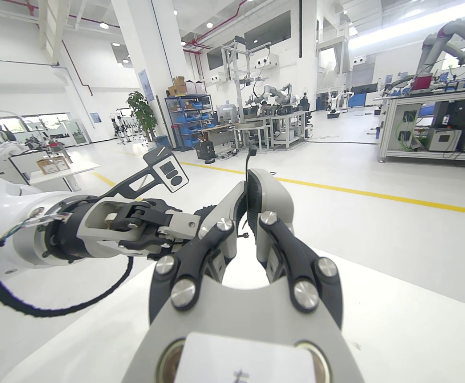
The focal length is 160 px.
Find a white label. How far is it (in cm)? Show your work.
Location: (209, 358)
Endpoints: (181, 357), (311, 357)
Apparent span = 311 − 181 = 130 px
Real span ≈ 3.6 cm
Depth = focal length × real span / apparent span = 160 × 3.6 / 130 = 4.4 cm
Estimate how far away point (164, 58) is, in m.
4.53
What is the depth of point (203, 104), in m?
5.07
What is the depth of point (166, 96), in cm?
475.3
